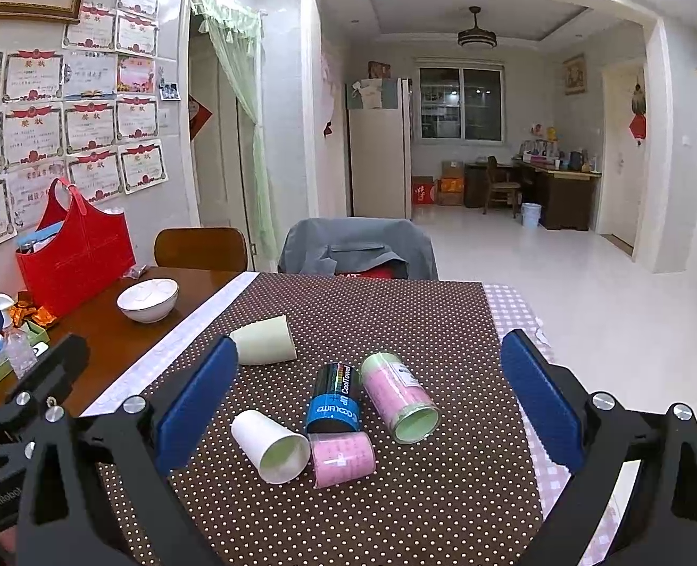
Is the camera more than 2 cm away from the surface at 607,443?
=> Yes
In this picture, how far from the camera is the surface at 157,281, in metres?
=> Roughly 0.768 m from the viewpoint.
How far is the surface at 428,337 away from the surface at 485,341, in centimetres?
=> About 10.9 cm apart.
